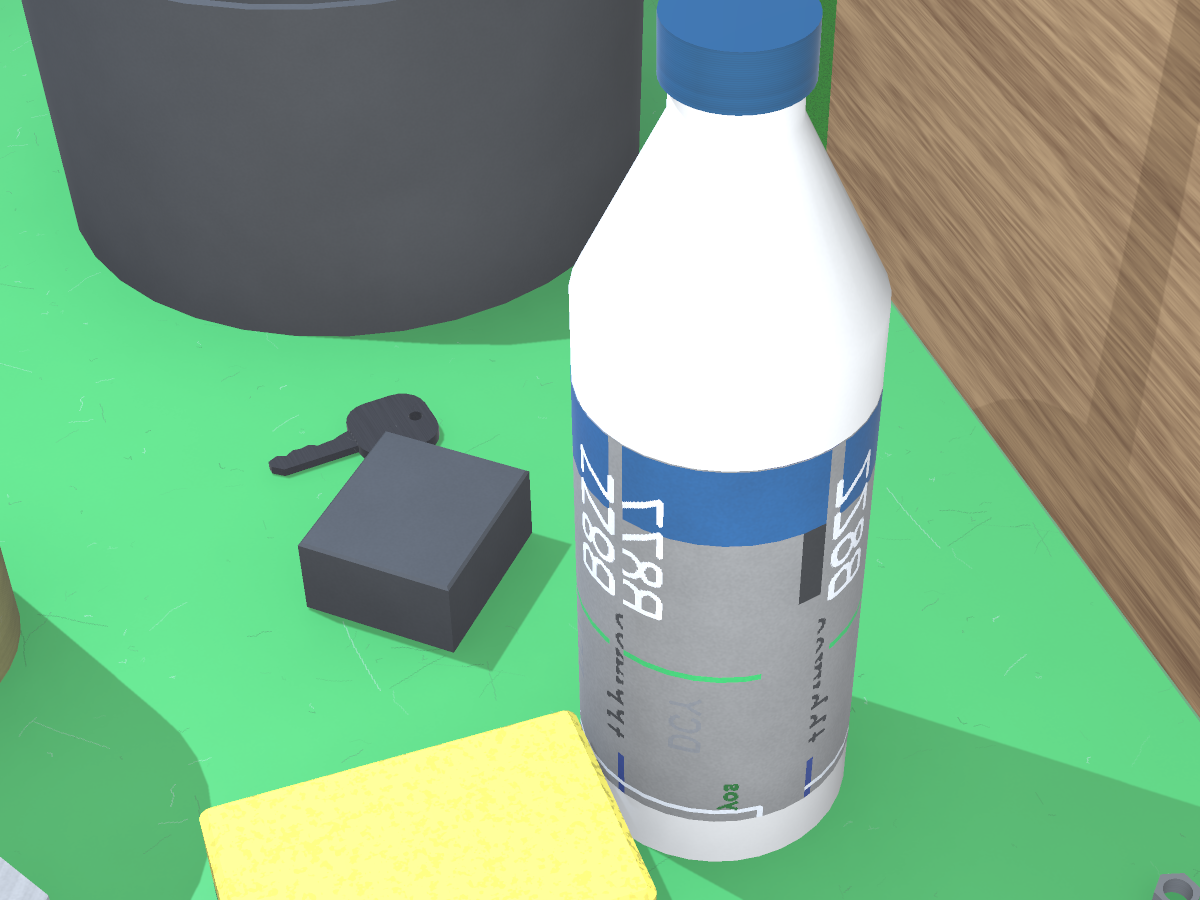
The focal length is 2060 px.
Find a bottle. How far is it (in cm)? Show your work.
Pixel: (725, 445)
Edge pixels: (572, 431), (878, 431)
Span in pixels = 878 - 572 = 306 px
Real span ≈ 6.3 cm
Distance = focal length * real span / span in pixels = 2060 * 6.3 / 306 = 42.4 cm
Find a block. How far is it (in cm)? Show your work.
Pixel: (417, 540)
Edge pixels: (386, 631), (443, 447)
Span in pixels = sqrt((443 - 386)^2 + (631 - 447)^2) = 193 px
Real span ≈ 5.4 cm
Distance = focal length * real span / span in pixels = 2060 * 5.4 / 193 = 57.6 cm
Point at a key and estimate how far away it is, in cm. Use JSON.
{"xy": [365, 432], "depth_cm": 59.7}
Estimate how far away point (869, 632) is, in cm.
54.0
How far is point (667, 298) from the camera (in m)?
0.39
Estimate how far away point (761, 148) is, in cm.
37.8
